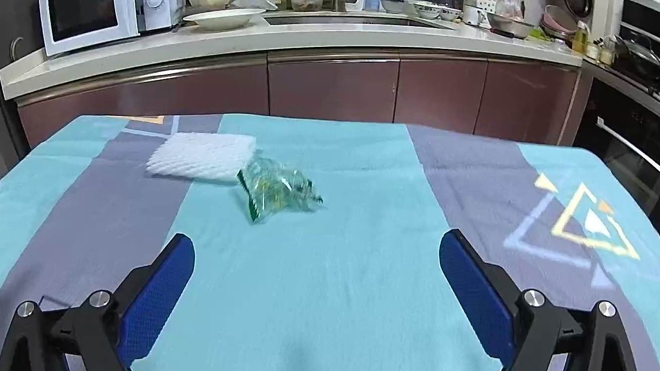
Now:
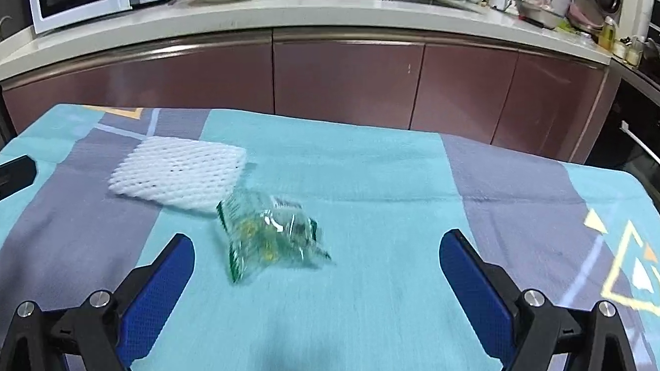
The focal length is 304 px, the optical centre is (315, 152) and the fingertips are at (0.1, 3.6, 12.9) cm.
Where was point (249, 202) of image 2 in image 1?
[263, 164]
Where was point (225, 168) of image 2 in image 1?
[241, 150]
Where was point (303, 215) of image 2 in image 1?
[302, 175]
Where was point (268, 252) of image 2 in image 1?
[277, 203]
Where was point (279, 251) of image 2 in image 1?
[285, 200]
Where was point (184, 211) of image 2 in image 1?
[210, 182]
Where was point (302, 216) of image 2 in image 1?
[301, 176]
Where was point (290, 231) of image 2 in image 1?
[292, 188]
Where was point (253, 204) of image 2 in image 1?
[267, 165]
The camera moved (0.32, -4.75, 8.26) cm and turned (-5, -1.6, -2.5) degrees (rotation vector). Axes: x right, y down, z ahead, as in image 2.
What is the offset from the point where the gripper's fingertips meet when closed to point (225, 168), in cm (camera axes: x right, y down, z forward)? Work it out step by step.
In image 1: (241, 150)
Lens distortion: small
With the camera's turn undone = (241, 150) rotated by (5, 1.6, 2.5) degrees = (250, 120)
Disparity in y = 120 - 168 = -48 px
Pixels from centre = 120 - 152 = -32 px
Depth = (focal length · move down - pixels from centre · move ahead) / disparity = (304 · (-4.75) - (-32) · 8.26) / (-48) = (-1444 - (-264.32)) / (-48) = -1179.68 / (-48) = 24.6 cm
Right of the camera ≈ -7.5 cm
Down from the camera ≈ 1.4 cm
Offset = (right, down, depth) - fingertips = (-7.5, 1.4, 24.6) - (0.1, 3.6, 12.9) = (-7.6, -2.2, 11.7) cm
Between the fingers? no
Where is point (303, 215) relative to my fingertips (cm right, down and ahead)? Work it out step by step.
In image 1: (302, 175)
Lens distortion: small
With the camera's turn undone = (302, 175) rotated by (5, 1.6, 2.5) degrees = (310, 148)
Disparity in y = 148 - 215 = -67 px
Pixels from centre = 148 - 152 = -4 px
Depth = (focal length · move down - pixels from centre · move ahead) / disparity = (304 · (-4.75) - (-4) · 8.26) / (-67) = (-1444 - (-33.04)) / (-67) = -1410.96 / (-67) = 21.1 cm
Right of the camera = (x - centre x) · depth / focal length = (303 - 315) · 21.1 / 304 = -0.8 cm
Down from the camera = (y - centre y) · depth / focal length = (215 - 152) · 21.1 / 304 = 4.4 cm
Offset = (right, down, depth) - fingertips = (-0.8, 4.4, 21.1) - (0.1, 3.6, 12.9) = (-0.9, 0.8, 8.2) cm
Between the fingers? no
